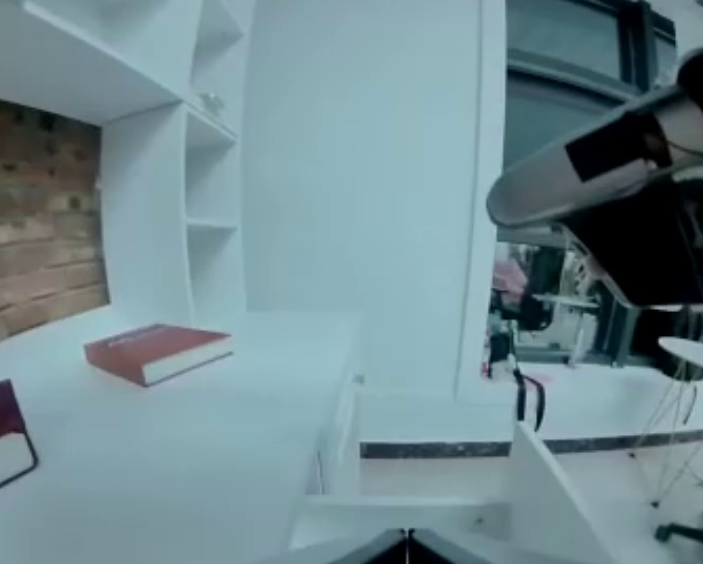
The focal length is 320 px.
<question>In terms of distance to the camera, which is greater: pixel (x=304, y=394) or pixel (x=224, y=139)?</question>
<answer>pixel (x=224, y=139)</answer>
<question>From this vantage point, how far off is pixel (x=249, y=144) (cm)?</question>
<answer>119.7</answer>
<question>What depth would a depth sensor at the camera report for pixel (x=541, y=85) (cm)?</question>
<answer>135.5</answer>
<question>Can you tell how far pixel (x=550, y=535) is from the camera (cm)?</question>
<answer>20.4</answer>
